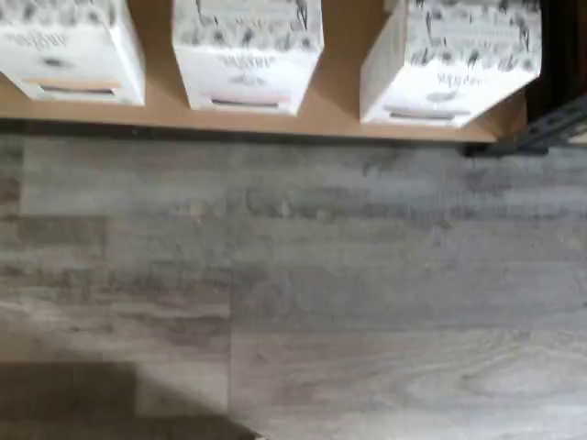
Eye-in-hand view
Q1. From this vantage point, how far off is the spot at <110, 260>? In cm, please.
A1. That's 66.0 centimeters.

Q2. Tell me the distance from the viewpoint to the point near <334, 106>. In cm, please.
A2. 64.2 centimeters, roughly.

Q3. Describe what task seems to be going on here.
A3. The gripper may be about to pick up or place boxes on the shelf, though no grasp is visible.

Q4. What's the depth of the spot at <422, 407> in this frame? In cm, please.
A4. I'd say 68.7 centimeters.

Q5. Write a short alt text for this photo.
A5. Three white boxes with patterned tops stand on a brown shelf above a gray wood-look floor.

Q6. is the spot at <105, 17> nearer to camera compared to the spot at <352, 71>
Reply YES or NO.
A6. YES

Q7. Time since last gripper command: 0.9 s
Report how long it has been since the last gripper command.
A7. It has been 0.9 s since the last gripper command.

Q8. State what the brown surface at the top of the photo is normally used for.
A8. Holding or storing items

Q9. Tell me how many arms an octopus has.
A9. An octopus has eight arms.

